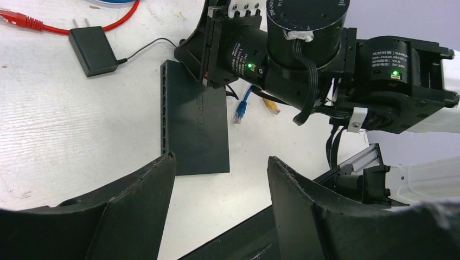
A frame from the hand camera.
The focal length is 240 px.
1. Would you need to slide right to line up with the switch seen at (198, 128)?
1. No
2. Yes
1.
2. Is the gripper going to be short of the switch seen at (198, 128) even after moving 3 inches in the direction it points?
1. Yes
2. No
1.
